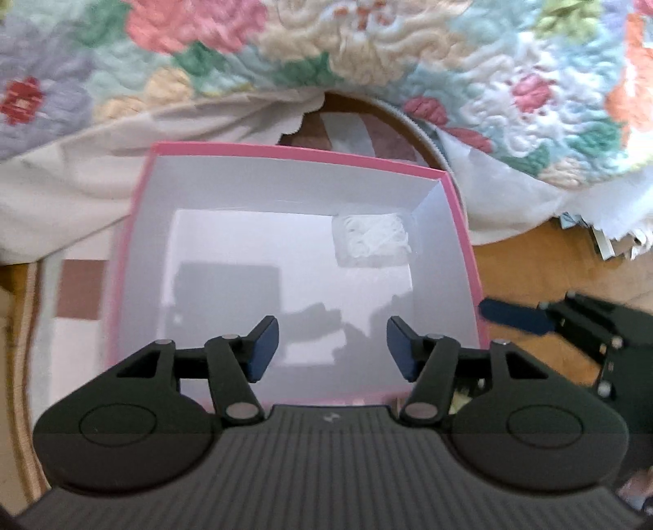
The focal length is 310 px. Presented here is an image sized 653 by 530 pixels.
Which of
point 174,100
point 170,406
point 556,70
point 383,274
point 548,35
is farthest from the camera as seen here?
point 383,274

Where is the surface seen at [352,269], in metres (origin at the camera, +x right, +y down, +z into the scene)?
(0.025, 0.019, 0.334)

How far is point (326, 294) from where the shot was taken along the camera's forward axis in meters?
0.316

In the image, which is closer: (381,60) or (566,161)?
(381,60)

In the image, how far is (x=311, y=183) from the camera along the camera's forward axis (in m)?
0.292

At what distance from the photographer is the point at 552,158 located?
0.247m

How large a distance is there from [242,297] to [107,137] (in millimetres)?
213

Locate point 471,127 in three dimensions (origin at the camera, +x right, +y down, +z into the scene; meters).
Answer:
(0.134, -0.117, 0.249)

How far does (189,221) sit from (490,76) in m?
0.325

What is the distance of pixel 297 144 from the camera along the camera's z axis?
367mm

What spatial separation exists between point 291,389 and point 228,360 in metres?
0.212

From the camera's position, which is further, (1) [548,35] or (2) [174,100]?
(2) [174,100]

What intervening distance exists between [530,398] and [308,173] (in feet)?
0.837

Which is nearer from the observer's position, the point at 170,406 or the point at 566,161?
the point at 170,406

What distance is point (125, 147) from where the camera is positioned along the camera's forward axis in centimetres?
24.2

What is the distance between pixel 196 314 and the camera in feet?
0.894

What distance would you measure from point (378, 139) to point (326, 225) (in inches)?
4.56

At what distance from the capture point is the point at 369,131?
0.325 m

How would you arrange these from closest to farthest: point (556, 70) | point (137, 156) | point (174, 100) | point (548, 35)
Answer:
point (548, 35) → point (556, 70) → point (174, 100) → point (137, 156)

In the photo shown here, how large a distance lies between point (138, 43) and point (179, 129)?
0.340 feet

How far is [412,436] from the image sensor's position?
0.053m

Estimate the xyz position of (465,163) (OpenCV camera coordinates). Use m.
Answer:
(0.145, -0.094, 0.293)

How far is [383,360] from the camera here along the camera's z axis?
304mm
